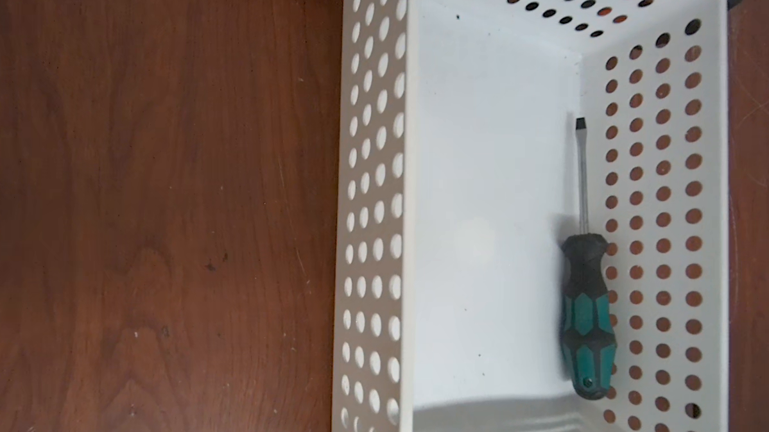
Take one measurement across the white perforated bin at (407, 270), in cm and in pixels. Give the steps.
Real size ≈ 21.7 cm
Opposite edges: (336, 255), (727, 256)
Apparent size = √((727 − 336)² + (256 − 255)²) = 391 px
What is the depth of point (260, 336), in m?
0.22
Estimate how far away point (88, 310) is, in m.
0.19
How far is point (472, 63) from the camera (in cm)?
27.0
